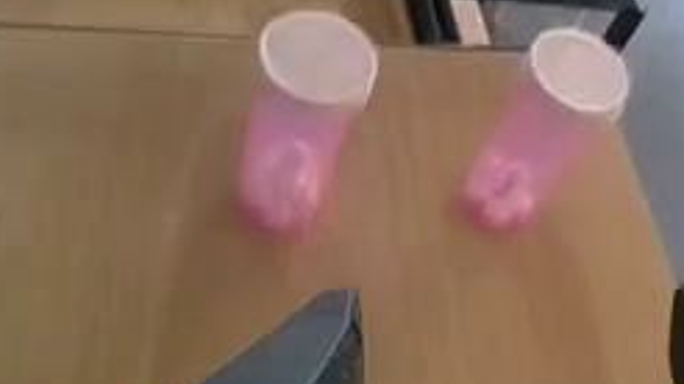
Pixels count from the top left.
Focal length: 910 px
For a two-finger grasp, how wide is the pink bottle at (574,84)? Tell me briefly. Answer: About 22 millimetres.
